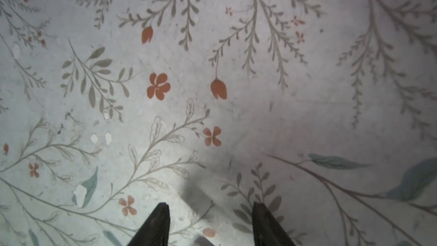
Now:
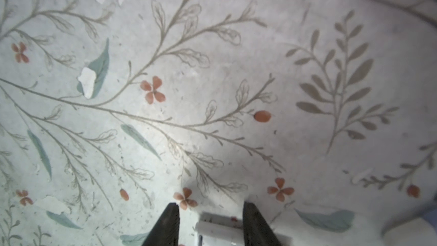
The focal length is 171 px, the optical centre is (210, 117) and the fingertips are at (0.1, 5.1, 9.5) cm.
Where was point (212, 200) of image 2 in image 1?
out of view
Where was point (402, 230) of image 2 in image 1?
out of view
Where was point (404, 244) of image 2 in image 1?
out of view
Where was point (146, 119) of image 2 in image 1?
[122, 227]
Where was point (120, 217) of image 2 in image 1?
out of view
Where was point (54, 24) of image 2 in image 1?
[61, 153]
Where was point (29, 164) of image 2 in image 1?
out of view
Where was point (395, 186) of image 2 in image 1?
out of view
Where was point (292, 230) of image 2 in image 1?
out of view
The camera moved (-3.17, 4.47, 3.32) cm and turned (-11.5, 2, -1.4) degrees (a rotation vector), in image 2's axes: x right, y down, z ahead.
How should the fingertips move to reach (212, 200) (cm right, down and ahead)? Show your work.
Match in image 1: out of view, so can't triangulate
Depth ~ 10.0 cm
Right of the camera ~ 0.1 cm
Down from the camera ~ 4.5 cm
Offset = (right, down, depth) - fingertips = (0.1, 4.5, 10.0) - (0.1, 5.1, 9.5) = (0.0, -0.6, 0.5) cm
If I closed now, would that point be between the fingertips? maybe
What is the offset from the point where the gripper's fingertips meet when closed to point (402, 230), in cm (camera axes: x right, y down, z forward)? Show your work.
Match in image 1: out of view, so can't triangulate
Depth ~ 7.9 cm
Right of the camera ~ 8.9 cm
Down from the camera ~ 4.9 cm
Offset = (right, down, depth) - fingertips = (8.9, 4.9, 7.9) - (0.1, 5.1, 9.5) = (8.8, -0.2, -1.6) cm
If I closed now, would that point be between the fingertips? no
